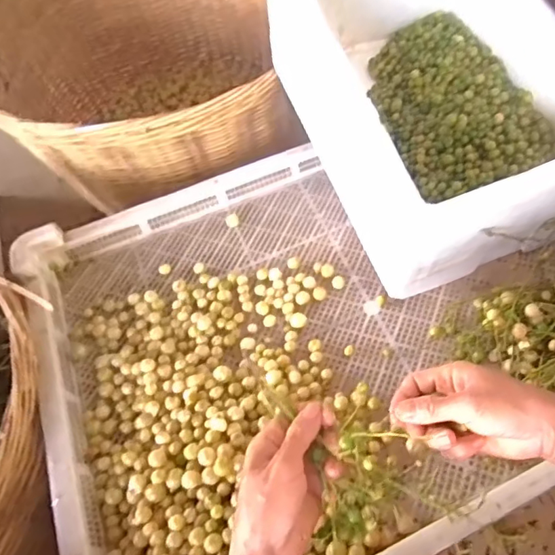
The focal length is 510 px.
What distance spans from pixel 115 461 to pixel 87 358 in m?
0.161

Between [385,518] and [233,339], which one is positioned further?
[233,339]

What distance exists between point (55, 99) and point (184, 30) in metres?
0.323

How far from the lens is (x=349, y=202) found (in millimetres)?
661

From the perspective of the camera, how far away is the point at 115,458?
0.598m

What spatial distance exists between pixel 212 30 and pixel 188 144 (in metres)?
0.533

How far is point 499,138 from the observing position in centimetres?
63.7

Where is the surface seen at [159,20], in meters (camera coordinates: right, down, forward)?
(-0.245, -0.568, 1.237)

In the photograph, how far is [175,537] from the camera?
52.0 centimetres

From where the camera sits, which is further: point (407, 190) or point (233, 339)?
point (233, 339)

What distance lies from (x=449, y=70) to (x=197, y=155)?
414 mm

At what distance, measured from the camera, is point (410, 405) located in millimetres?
375

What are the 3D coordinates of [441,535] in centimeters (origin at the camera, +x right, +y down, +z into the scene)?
(14.9, 23.5, 42.6)

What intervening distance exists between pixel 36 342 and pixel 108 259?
16.7 centimetres

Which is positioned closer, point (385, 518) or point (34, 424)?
point (385, 518)

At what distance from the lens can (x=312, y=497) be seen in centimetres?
38.3

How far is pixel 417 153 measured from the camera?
0.675 meters

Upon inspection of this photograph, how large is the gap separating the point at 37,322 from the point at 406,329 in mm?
465

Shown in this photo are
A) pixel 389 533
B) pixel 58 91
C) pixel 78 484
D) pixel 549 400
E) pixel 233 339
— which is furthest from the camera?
pixel 58 91

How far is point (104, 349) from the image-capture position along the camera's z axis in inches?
27.69

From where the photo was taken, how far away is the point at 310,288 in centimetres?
68.5

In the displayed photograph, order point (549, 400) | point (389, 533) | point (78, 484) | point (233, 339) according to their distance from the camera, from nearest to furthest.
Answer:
point (549, 400) → point (389, 533) → point (78, 484) → point (233, 339)

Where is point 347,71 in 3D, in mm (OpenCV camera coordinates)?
(84, -228, 574)
